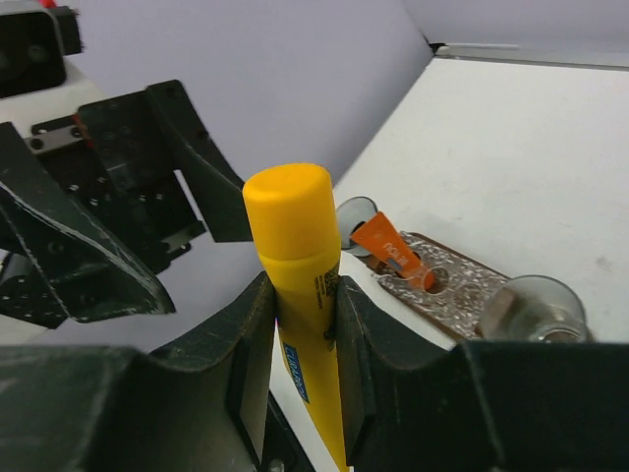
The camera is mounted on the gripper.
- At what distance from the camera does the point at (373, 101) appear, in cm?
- 84.5 centimeters.
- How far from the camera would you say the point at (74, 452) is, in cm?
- Close to 2.8 centimeters.
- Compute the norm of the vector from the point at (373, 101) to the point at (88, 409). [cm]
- About 88.3 centimeters.
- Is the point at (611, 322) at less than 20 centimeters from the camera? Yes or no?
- No
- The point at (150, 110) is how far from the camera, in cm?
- That's 23.0 centimeters.
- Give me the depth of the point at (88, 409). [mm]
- About 30 millimeters.
